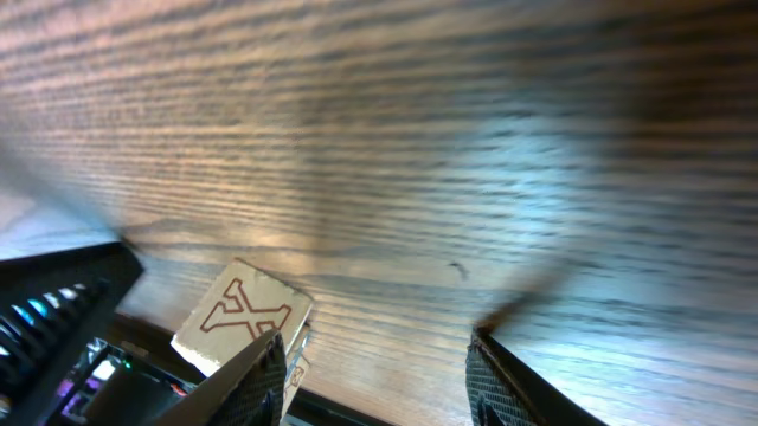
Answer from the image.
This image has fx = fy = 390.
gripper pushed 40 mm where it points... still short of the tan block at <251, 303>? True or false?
False

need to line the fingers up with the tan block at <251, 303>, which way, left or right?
left

